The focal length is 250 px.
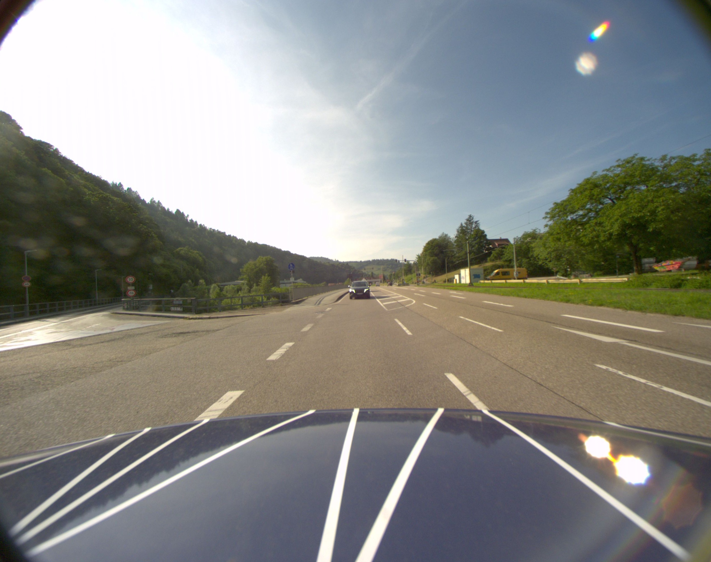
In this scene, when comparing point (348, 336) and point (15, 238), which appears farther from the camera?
point (15, 238)

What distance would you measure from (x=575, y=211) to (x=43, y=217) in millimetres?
95723

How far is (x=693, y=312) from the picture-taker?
7329 millimetres

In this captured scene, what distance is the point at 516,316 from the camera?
341 inches

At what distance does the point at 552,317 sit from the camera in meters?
8.05

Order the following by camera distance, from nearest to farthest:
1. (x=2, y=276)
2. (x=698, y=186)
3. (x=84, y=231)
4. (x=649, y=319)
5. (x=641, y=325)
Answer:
1. (x=641, y=325)
2. (x=649, y=319)
3. (x=698, y=186)
4. (x=2, y=276)
5. (x=84, y=231)

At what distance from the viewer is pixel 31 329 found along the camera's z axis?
531 inches

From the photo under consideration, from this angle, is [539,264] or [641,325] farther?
[539,264]

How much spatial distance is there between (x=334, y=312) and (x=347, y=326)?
4666mm

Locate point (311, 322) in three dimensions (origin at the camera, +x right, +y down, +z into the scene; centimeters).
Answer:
(-197, 168, 1075)

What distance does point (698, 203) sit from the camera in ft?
66.3

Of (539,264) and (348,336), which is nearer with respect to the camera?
(348,336)

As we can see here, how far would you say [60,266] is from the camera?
167ft

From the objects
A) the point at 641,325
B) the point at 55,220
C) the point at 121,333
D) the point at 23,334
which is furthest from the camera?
the point at 55,220

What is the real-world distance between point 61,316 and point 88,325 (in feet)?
38.2

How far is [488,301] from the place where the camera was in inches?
519

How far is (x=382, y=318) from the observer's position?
9014 mm

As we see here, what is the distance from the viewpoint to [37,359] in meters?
6.90

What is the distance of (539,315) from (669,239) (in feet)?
89.9

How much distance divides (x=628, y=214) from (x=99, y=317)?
142 ft

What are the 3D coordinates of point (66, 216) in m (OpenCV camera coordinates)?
(-68.78, -16.02, 59.14)

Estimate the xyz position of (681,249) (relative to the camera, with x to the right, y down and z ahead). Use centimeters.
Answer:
(2883, -301, 2218)

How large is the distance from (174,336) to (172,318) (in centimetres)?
664
